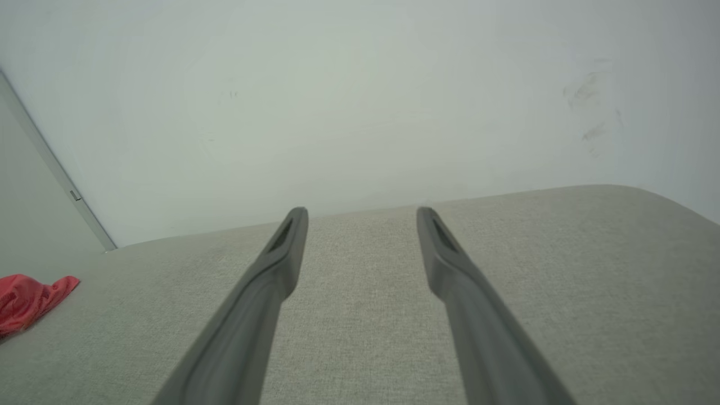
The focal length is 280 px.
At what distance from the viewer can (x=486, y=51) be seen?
52.8 centimetres

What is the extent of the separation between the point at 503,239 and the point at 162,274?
50.6cm

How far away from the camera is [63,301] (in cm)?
43.0

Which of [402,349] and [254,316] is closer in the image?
[254,316]

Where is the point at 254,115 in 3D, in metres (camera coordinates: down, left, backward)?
(-0.199, 0.245, -0.651)

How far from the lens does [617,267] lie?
26.4cm

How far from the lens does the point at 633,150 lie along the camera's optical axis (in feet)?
1.836

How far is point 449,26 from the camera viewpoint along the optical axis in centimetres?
51.9

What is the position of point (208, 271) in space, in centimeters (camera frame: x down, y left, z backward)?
(11.0, 22.3, -40.8)

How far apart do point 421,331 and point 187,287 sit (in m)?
0.327

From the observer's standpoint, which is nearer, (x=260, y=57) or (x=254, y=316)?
(x=254, y=316)

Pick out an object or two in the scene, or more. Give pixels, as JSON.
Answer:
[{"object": "garment", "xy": [28, 301]}]

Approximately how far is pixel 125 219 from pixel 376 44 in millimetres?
928

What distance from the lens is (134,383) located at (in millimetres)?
256

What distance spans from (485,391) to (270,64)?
0.673m

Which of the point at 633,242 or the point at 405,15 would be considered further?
the point at 405,15

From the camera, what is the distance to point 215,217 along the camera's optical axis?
2.642 ft

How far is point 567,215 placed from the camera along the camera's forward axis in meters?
0.358
